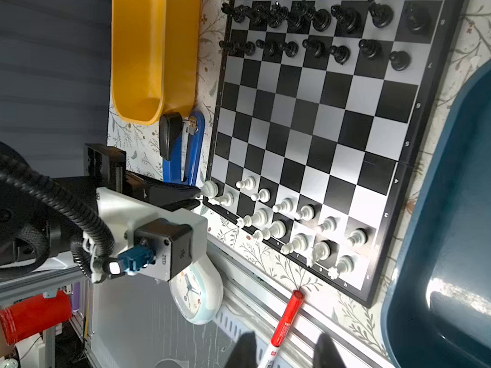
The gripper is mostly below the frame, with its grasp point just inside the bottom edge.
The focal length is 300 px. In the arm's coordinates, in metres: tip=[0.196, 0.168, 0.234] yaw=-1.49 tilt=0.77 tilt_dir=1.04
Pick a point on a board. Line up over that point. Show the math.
Board: pixel (319, 124)
Where the gripper would land: (425, 237)
Gap right in the picture ≈ -0.113 m
Gap up in the picture ≈ 0.094 m
Picture right, in the arm's axes = (cos(yaw), sin(yaw)) = (cos(-1.49), sin(-1.49)) = (0.081, -0.997)
Picture up, in the arm's axes = (-sin(yaw), cos(yaw)) = (0.997, 0.081)
Move = gap right × picture right + gap up × picture up = -0.113 × (0.081, -0.997) + 0.094 × (0.997, 0.081) = (0.085, 0.120) m
Target = tip + move = (0.196, 0.168) + (0.085, 0.120) = (0.281, 0.288) m
Distance to move = √(0.085² + 0.120²) = 0.147 m
Lined up before the move (within 0.02 m)? 0.147 ≥ 0.02, so no
